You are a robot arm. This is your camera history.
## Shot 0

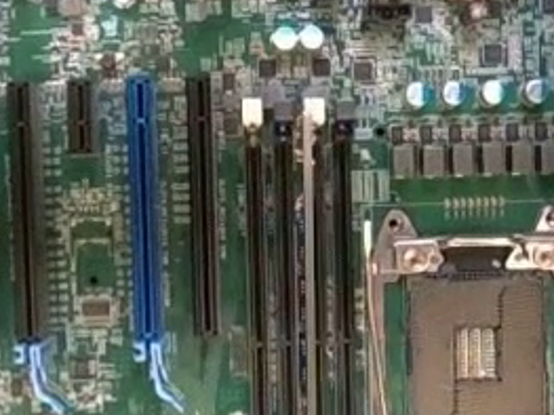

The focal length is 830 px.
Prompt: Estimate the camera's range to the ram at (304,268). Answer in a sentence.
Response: In this image, the depth of the ram at (304,268) is roughly 28 centimeters.

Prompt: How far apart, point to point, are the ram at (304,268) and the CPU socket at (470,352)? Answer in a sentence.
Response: A straight line from the ram at (304,268) to the CPU socket at (470,352) would be 7 centimeters long.

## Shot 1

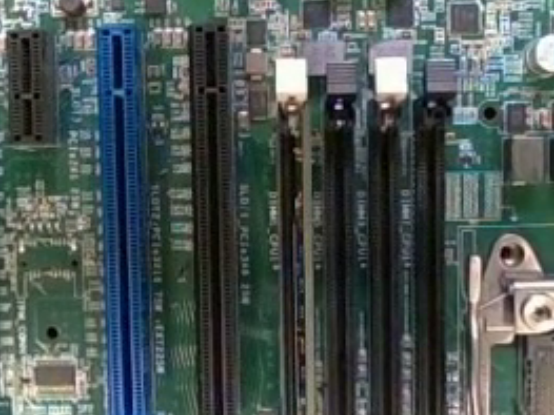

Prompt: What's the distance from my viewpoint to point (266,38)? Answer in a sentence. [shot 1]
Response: The z-distance from the camera to point (266,38) is 19 centimeters.

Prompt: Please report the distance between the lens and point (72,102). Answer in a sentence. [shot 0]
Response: Seen from the camera, point (72,102) lies at a depth of 28 centimeters.

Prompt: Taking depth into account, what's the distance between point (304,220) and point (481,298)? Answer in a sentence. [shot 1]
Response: Point (304,220) and point (481,298) are 5 centimeters apart.

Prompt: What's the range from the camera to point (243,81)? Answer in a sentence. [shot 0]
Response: From where the picture was taken, point (243,81) is about 29 centimeters away.

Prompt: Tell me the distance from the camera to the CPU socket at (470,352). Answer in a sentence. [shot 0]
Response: The estimated depth of the CPU socket at (470,352) from the camera is 30 centimeters.

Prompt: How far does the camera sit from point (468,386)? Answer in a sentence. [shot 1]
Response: The distance from the camera to point (468,386) is 19 centimeters.

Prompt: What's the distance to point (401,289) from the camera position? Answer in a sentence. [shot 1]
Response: Point (401,289) sits 19 centimeters from the camera.

